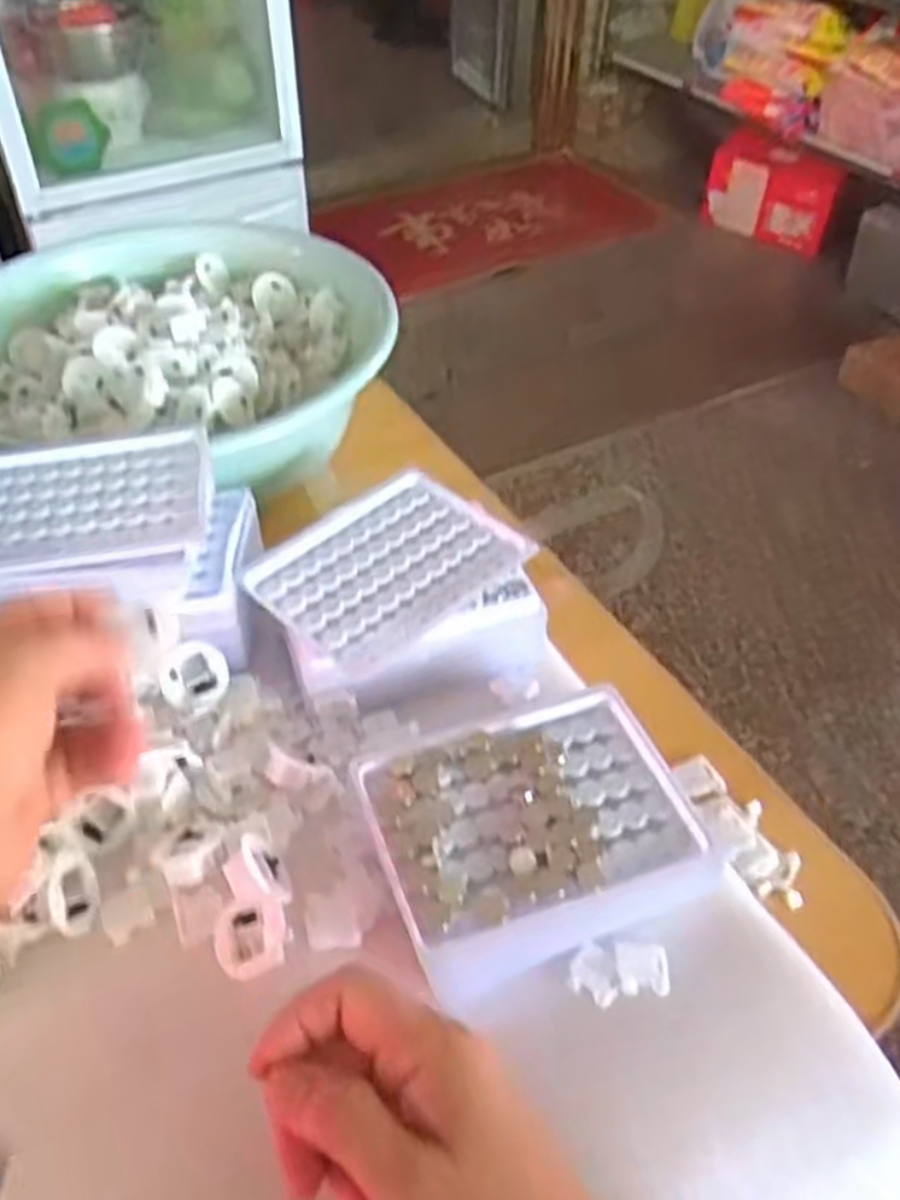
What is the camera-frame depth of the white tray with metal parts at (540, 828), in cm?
39.4
